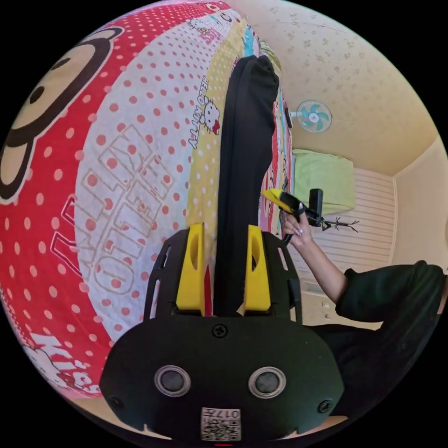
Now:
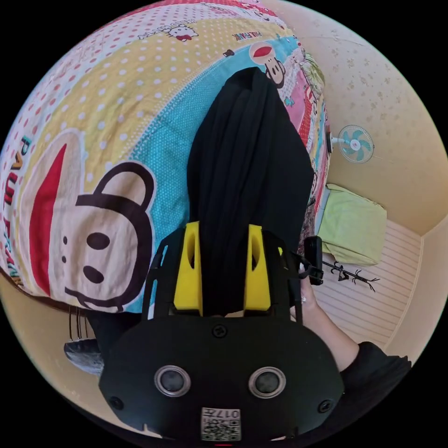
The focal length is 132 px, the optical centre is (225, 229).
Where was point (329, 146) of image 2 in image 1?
[289, 122]
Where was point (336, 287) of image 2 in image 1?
[322, 236]
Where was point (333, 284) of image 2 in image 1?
[319, 234]
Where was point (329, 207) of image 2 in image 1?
[298, 171]
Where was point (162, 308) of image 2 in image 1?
on the gripper
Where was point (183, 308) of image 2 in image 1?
on the gripper
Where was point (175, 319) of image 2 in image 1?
on the gripper
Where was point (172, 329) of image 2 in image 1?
on the gripper
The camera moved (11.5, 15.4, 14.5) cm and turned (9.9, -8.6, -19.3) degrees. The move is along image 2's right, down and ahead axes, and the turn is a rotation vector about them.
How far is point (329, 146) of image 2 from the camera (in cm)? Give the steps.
Match in image 1: (289, 122)
Lens distortion: too large to triangulate
Estimated depth: about 77.5 cm
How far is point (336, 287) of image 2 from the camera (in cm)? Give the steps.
Match in image 1: (322, 236)
Lens distortion: too large to triangulate
Estimated depth: about 131.6 cm
